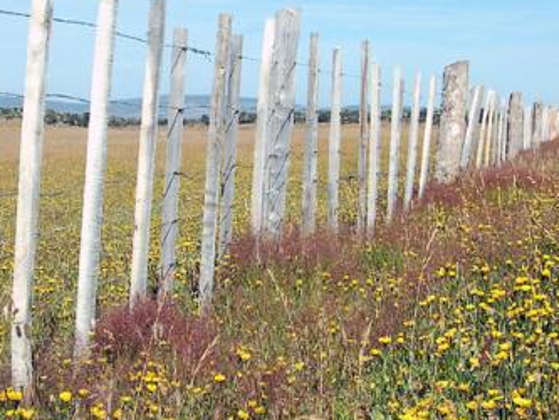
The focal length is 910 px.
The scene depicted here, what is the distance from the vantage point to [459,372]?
14.9 feet

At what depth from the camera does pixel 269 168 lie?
8893mm

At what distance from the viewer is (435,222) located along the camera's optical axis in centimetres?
943

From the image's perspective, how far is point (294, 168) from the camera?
26890mm

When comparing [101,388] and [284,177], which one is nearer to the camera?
[101,388]

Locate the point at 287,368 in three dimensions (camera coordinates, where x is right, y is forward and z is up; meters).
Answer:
(0.04, 4.79, -0.84)

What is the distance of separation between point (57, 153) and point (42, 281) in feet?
111

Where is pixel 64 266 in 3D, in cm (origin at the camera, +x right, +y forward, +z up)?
(-217, 912, -57)

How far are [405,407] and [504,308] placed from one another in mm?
1895

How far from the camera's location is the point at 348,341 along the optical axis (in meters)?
5.12

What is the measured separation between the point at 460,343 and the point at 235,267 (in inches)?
132

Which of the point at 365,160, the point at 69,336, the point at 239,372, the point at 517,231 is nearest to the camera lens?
the point at 239,372

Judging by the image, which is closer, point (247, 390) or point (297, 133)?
point (247, 390)

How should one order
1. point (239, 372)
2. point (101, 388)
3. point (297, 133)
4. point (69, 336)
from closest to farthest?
point (101, 388) < point (239, 372) < point (69, 336) < point (297, 133)

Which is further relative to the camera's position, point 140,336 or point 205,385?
point 140,336

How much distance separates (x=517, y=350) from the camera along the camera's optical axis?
4.74 metres

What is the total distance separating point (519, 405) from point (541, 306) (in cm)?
165

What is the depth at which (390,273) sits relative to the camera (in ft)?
24.0

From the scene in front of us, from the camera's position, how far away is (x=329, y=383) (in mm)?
4592

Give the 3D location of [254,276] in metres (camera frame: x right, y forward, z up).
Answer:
(-0.21, 7.55, -0.55)

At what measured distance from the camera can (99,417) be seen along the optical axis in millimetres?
4036

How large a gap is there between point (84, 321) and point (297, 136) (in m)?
45.1

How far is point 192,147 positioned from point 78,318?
38.7 metres
